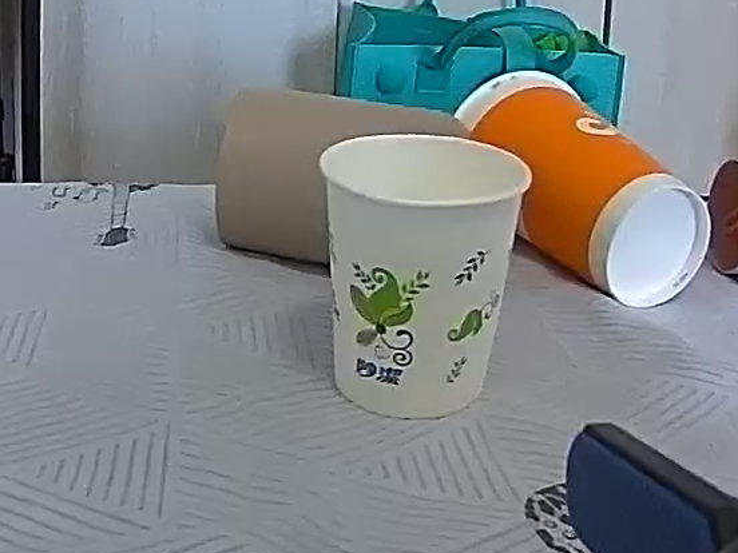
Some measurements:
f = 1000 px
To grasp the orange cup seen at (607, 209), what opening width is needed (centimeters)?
6.7 cm.
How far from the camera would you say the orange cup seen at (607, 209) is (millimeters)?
409 mm.
